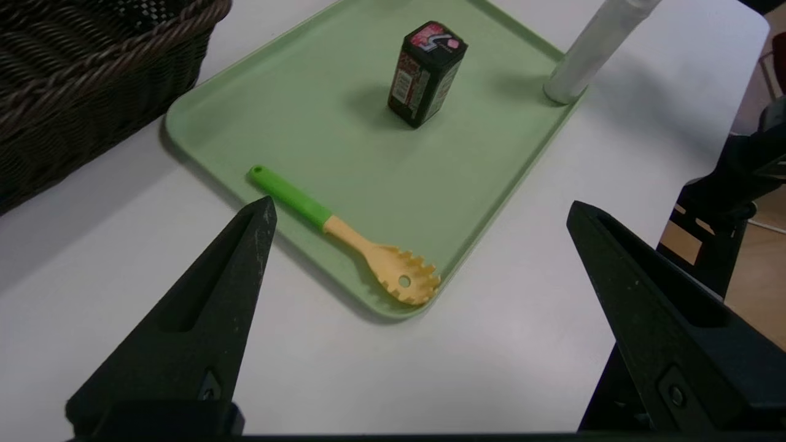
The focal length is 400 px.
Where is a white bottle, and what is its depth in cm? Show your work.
Position in the image: (602, 35)
Edge pixels: (583, 30), (611, 54)
Size in pixels = sqrt((611 - 583)**2 + (54 - 30)**2) = 37 px
Real size ~ 3.5 cm
Depth = focal length * real size / size in pixels = 400 * 3.5 / 37 = 37.8 cm
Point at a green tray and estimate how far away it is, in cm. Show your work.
Position in the image: (290, 114)
Edge pixels: (274, 40), (508, 196)
Size in pixels = sqrt((508 - 274)**2 + (196 - 40)**2) = 281 px
Real size ~ 27.0 cm
Depth = focal length * real size / size in pixels = 400 * 27.0 / 281 = 38.4 cm
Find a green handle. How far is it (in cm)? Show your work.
Position in the image: (274, 185)
Edge pixels: (251, 170), (326, 220)
Size in pixels = sqrt((326 - 251)**2 + (220 - 170)**2) = 90 px
Real size ~ 7.4 cm
Depth = focal length * real size / size in pixels = 400 * 7.4 / 90 = 32.9 cm
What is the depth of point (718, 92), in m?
0.500
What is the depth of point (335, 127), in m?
0.362
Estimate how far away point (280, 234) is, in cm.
30.9
